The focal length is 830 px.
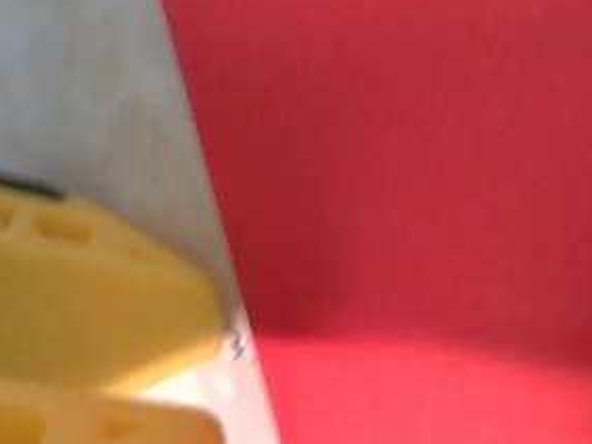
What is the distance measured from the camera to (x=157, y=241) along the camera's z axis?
0.504 ft

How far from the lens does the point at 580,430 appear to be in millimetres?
109

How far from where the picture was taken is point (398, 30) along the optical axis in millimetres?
116

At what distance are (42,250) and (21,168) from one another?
5.1cm

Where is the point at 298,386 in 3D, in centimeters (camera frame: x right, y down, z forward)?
(0.0, 2.8, 13.9)

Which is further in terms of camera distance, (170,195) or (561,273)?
(170,195)

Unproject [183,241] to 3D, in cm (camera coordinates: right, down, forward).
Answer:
(-2.0, 0.4, 15.0)

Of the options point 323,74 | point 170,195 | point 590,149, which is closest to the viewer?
point 590,149

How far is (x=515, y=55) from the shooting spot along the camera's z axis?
0.350 ft

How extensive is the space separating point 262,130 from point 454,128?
0.03 metres

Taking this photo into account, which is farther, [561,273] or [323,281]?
[323,281]

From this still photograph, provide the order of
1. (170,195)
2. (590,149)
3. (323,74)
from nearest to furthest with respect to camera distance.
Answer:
(590,149), (323,74), (170,195)

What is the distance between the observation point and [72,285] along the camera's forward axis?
0.13 metres

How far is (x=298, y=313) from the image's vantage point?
136 mm

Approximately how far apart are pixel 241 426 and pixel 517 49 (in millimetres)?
83

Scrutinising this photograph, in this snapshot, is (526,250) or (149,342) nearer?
(526,250)

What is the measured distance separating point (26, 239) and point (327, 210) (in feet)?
0.15

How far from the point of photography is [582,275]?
106 mm

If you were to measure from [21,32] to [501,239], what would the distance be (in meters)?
0.10

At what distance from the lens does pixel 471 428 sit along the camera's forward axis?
0.12 meters

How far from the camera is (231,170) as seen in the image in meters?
0.14

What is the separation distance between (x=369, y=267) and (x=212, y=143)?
35mm

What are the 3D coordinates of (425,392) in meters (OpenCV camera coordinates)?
(0.020, 0.026, 0.124)
